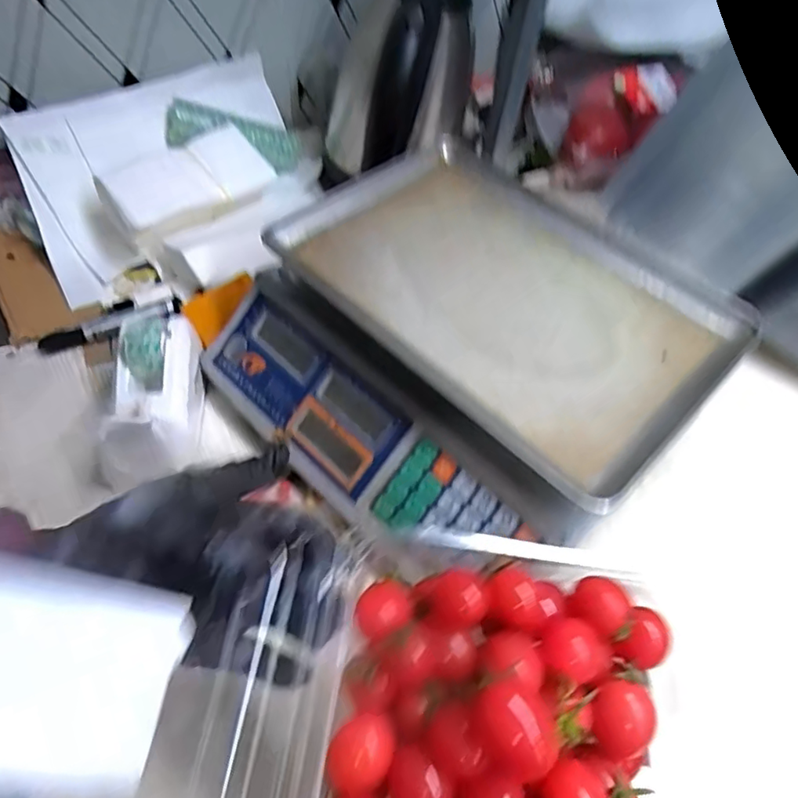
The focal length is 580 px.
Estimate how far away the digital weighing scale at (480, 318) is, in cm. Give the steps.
Opposite edges: (263, 230), (660, 455)
True size ≈ 36.5 cm
Apparent size = √((660 - 263)² + (455 - 230)²) = 456 px
Depth = focal length × true size / apparent size = 580 × 36.5 / 456 = 46.4 cm
